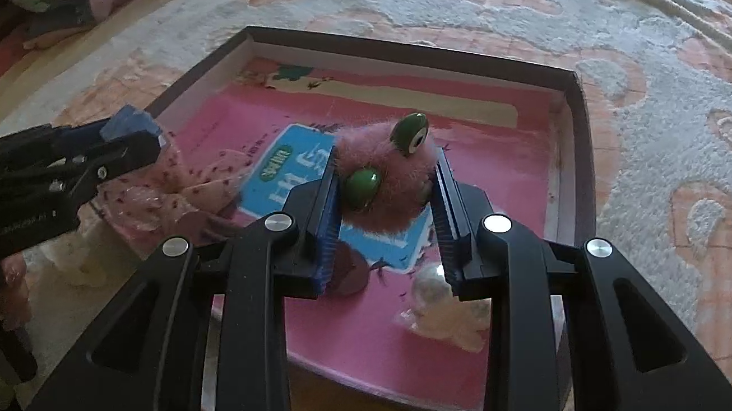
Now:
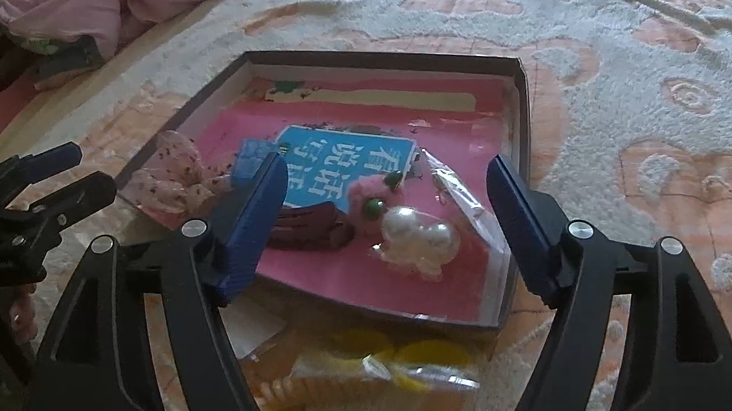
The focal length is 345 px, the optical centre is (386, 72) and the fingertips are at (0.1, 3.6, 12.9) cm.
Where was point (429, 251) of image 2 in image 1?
[470, 323]
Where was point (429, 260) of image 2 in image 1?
[470, 335]
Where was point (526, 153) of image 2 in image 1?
[587, 190]
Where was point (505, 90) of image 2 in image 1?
[552, 106]
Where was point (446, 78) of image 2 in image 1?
[483, 84]
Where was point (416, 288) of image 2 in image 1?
[453, 370]
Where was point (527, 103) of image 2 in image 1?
[589, 131]
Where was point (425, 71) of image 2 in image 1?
[459, 73]
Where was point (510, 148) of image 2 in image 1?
[558, 178]
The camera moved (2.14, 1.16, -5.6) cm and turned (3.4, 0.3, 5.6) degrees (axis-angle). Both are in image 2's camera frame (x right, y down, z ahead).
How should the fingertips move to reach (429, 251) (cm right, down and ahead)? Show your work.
Same point in image 1: (470, 323)
Lens distortion: too large to triangulate
Depth ≈ 15.9 cm
Right of the camera ≈ 2.2 cm
Down from the camera ≈ 9.2 cm
From the fingertips = (right, down, depth) - fingertips = (2.2, 9.2, 15.9) - (0.1, 3.6, 12.9) = (2.1, 5.6, 3.0) cm
If I closed now, would that point be between the fingertips? no
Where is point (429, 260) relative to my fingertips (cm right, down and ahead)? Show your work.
Same point in image 1: (470, 335)
Lens distortion: too large to triangulate
Depth ≈ 15.8 cm
Right of the camera ≈ 2.2 cm
Down from the camera ≈ 9.7 cm
From the fingertips = (right, down, depth) - fingertips = (2.2, 9.7, 15.8) - (0.1, 3.6, 12.9) = (2.1, 6.1, 2.9) cm
If I closed now, would that point be between the fingertips? no
